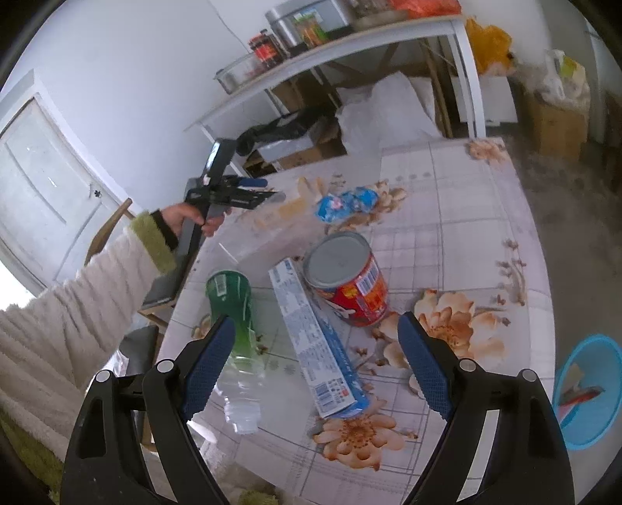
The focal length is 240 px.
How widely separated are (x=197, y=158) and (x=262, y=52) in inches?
44.23

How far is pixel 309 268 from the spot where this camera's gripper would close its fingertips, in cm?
9.2

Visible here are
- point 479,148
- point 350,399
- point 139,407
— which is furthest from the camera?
point 479,148

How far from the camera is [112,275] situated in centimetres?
26.4

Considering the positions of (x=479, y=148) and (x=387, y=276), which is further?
(x=479, y=148)

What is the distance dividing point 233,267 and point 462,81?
47.25 inches

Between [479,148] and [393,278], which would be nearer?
[393,278]

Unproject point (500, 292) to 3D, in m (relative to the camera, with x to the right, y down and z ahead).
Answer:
(0.191, 0.039, 0.194)

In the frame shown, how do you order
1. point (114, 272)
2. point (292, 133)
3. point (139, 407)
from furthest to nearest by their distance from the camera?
point (292, 133) → point (114, 272) → point (139, 407)

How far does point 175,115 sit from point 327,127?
1096 millimetres

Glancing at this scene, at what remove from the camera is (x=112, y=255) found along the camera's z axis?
0.274 m

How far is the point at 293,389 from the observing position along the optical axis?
0.794ft

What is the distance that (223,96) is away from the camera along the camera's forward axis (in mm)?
1512

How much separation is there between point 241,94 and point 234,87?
419 millimetres

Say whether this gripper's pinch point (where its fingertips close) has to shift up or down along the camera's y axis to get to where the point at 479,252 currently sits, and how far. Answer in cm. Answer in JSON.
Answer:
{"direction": "up", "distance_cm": 3.9}

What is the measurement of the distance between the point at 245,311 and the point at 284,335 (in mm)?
62

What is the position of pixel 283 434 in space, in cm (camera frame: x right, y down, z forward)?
(-3.8, 19.9, 21.0)

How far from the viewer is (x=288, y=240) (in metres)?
0.410

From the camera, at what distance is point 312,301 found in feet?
0.896

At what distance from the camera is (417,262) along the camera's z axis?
0.270 m

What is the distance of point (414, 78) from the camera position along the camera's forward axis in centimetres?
88.2

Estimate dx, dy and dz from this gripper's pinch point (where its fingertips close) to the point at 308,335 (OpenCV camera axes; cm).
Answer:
(-1.0, 4.2, 9.7)

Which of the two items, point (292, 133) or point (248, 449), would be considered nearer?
point (248, 449)

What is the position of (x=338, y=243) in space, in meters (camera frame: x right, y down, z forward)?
(0.019, -0.011, 0.220)

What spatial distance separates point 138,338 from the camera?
58.3 centimetres

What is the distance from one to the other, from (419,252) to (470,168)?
0.612 ft

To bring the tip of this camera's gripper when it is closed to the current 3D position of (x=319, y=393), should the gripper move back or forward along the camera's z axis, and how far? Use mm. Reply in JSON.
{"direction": "forward", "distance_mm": 55}
